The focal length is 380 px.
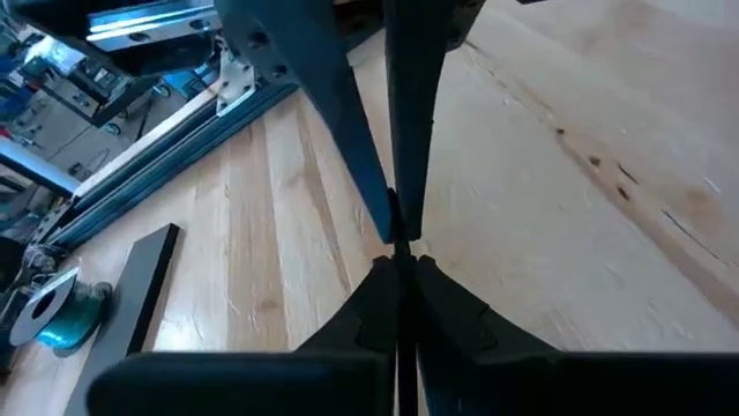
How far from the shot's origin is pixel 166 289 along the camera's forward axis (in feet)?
0.965

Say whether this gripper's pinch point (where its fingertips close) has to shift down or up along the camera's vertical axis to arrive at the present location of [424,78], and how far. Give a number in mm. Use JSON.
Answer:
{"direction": "up", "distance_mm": 56}

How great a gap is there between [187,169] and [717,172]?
42.3cm

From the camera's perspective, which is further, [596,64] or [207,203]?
[207,203]

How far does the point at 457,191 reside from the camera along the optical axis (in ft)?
0.673

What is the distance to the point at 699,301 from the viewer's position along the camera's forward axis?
12.7 cm

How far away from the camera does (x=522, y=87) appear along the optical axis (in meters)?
0.225

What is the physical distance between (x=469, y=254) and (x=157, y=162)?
1.218 ft

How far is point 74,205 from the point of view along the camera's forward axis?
1.526 feet

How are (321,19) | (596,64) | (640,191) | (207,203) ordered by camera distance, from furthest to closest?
(207,203) → (596,64) → (640,191) → (321,19)

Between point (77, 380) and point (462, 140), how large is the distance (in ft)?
1.089

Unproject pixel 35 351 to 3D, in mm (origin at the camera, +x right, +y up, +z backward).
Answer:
(-311, -130, -342)

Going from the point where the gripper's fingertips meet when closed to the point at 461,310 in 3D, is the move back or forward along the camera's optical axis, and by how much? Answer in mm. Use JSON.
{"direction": "back", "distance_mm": 37}

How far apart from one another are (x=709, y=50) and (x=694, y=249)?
108 millimetres

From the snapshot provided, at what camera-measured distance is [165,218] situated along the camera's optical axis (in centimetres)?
36.4

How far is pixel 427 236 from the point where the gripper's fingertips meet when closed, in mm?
91

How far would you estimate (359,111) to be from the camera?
4.22 inches

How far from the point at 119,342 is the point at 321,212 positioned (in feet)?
0.577

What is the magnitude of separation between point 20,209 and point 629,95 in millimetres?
4314

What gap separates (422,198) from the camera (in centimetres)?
11.3

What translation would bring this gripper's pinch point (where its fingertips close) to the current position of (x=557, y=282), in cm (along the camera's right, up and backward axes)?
(6.6, -1.0, -4.4)

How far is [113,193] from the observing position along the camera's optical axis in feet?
1.385

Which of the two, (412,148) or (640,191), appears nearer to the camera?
(412,148)

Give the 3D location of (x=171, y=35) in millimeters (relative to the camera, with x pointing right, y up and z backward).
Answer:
(-64, 56, -118)

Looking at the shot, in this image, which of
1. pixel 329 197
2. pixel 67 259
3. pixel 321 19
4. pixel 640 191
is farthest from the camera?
pixel 67 259

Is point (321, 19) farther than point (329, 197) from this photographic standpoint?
No

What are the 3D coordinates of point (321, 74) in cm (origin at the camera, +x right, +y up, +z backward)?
(-1.4, 3.8, -10.4)
